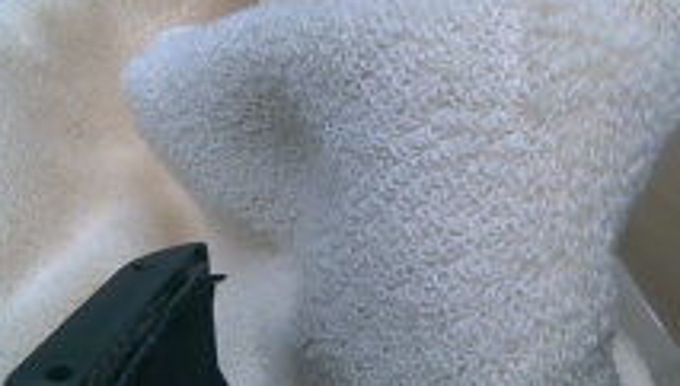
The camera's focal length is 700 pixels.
Input: Calculate the distance from the peak at column 461, row 183 to point column 122, row 326. [millimeters] Use a full sentence.
Output: The segment joining the peak at column 461, row 183 and point column 122, row 326 has a length of 46 mm.
Input: How far do you reckon point column 432, row 113 is from point column 435, row 132 (millimeters)? Use a full sentence.
Output: The real-world distance between point column 432, row 113 and point column 435, row 132 is approximately 3 mm.
Input: In this picture, how far from the camera is the peak at column 461, row 183 (millimeters)? Use a full sentence.
Output: The distance between the lens and the peak at column 461, row 183 is 92 mm.
Input: please estimate depth for point column 384, row 126
[millimeters] Use a full sentence.
Output: The distance between the lens and point column 384, row 126 is 98 mm.
